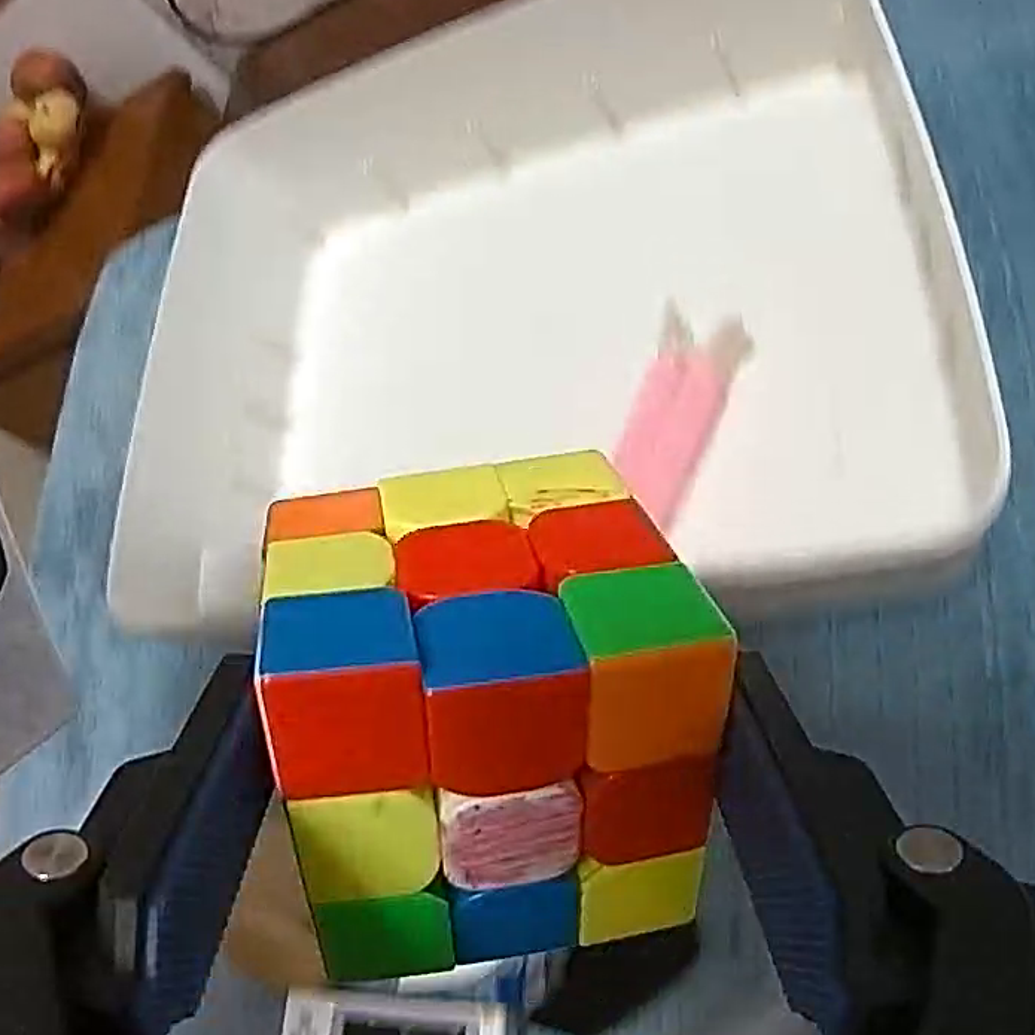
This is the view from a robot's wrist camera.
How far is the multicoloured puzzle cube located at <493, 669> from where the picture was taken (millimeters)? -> 98 millimeters
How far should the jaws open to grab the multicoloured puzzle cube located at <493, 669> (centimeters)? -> 5.4 centimeters
